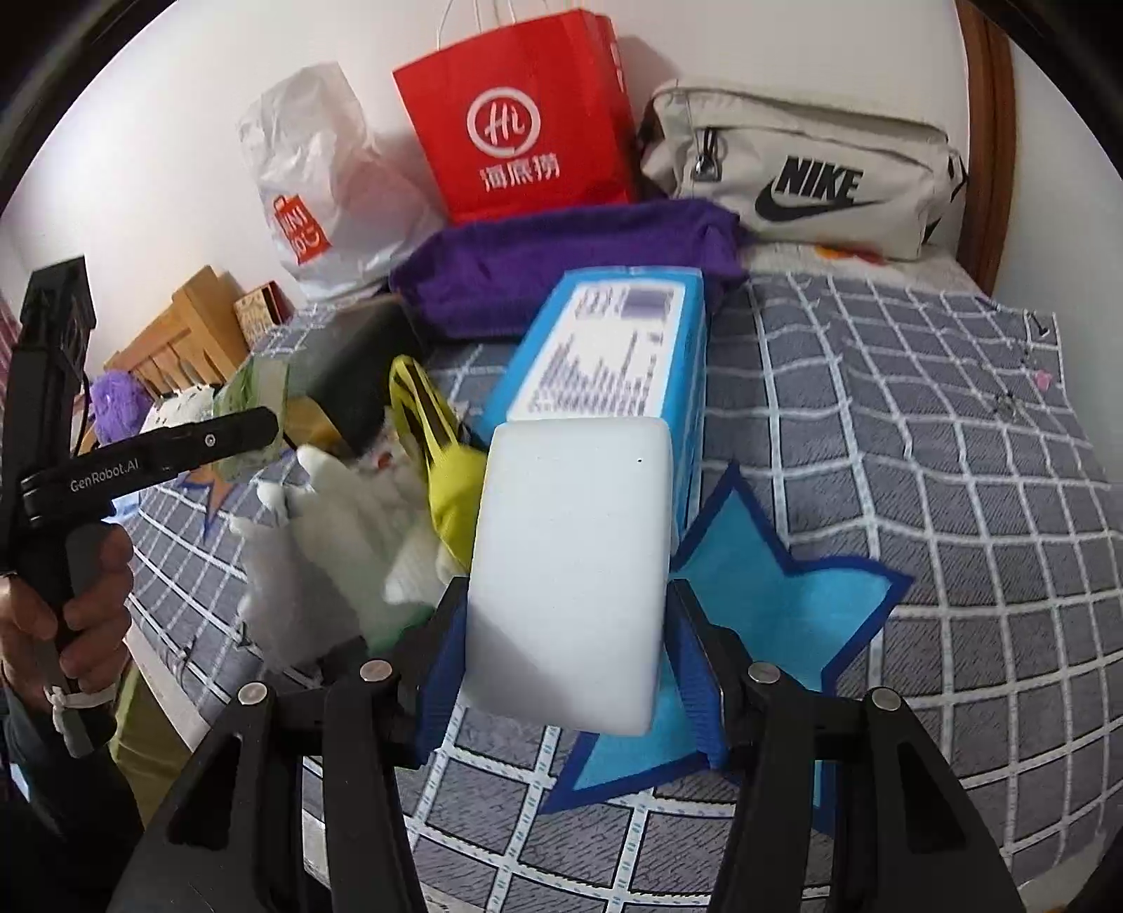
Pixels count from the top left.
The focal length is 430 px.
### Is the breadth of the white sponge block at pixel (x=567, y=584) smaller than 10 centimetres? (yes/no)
Yes.

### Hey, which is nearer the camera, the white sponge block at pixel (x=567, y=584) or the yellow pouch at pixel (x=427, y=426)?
Pretty sure it's the white sponge block.

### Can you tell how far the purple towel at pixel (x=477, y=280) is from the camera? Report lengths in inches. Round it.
Somewhere near 16 inches.

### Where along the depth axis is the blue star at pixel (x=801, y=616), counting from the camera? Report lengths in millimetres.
Approximately 150 millimetres.

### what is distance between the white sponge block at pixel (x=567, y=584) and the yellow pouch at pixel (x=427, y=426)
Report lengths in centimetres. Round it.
About 9 centimetres apart.

